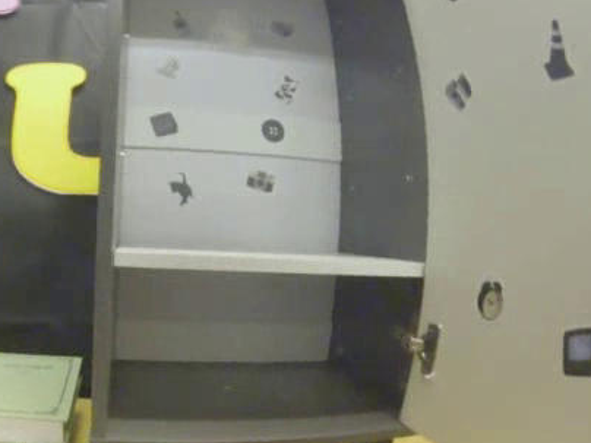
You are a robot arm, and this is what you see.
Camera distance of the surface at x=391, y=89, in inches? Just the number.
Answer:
25.9
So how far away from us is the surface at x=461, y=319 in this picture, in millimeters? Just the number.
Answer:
471
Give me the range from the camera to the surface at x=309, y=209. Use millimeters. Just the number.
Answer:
807
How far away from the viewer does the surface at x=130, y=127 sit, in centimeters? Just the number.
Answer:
71.1
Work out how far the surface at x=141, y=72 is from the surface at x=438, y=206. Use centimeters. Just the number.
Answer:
52.6
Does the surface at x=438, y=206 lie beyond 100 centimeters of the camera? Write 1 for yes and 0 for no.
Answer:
0
